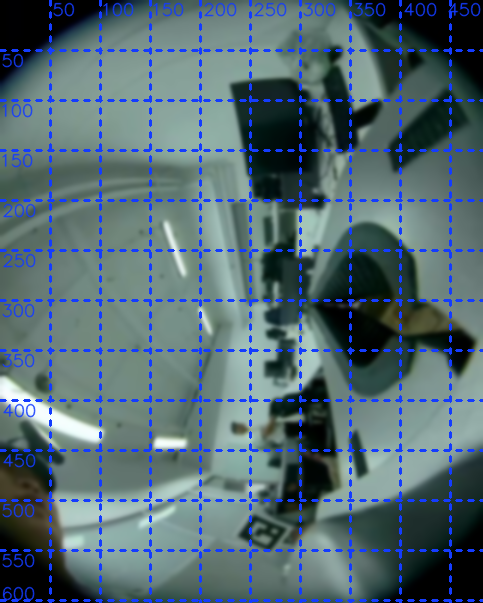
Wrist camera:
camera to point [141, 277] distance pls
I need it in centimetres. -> around 243 centimetres
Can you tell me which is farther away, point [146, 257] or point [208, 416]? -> point [208, 416]
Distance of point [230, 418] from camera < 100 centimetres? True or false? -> false
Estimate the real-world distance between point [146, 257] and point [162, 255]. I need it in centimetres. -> around 53 centimetres
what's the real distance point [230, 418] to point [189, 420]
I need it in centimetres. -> around 118 centimetres
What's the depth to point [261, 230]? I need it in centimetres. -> around 376 centimetres
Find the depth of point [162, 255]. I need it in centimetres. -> around 304 centimetres
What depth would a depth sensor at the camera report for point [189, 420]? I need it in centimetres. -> around 321 centimetres
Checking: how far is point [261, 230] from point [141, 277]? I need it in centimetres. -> around 327 centimetres
